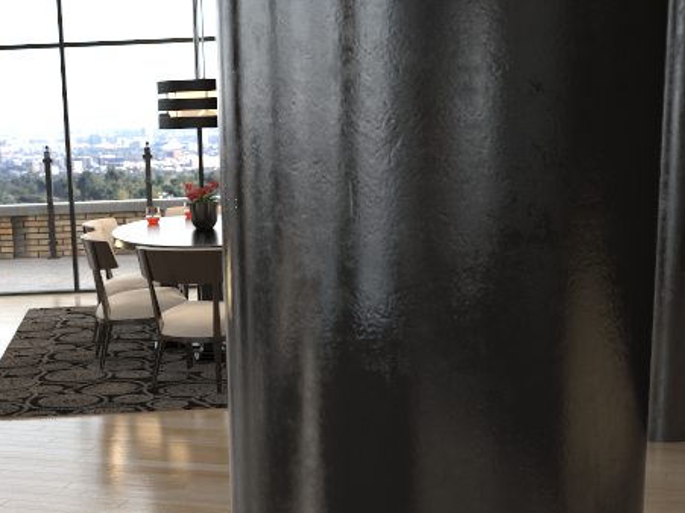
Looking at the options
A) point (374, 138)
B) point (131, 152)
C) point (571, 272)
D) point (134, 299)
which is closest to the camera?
point (374, 138)

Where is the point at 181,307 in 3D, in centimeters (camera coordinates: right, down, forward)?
(-91, 28, 757)

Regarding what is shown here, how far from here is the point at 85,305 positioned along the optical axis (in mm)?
10504

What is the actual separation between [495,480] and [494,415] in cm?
12

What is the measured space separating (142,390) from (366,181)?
5290 millimetres

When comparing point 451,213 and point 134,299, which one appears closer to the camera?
point 451,213

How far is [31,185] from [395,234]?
9.40 metres

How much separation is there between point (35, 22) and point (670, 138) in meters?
6.57

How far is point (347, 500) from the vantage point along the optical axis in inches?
91.9

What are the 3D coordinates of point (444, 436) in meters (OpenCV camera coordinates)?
(0.18, 0.31, 2.33)

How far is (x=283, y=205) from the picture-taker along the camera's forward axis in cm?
230

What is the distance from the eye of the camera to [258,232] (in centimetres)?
234

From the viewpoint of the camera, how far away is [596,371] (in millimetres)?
2475

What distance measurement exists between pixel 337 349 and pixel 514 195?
39cm

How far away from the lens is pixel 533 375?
2388mm

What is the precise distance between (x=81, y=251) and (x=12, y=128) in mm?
1155

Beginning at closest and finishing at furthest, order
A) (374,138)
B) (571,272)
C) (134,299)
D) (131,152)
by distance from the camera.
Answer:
(374,138)
(571,272)
(134,299)
(131,152)

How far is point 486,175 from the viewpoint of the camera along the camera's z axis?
2304 millimetres

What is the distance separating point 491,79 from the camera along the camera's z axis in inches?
90.1

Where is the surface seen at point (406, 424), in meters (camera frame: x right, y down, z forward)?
(0.11, 0.29, 2.32)

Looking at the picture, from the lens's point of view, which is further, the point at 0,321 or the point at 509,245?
the point at 0,321

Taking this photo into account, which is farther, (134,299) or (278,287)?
(134,299)

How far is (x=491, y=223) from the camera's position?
2.32m
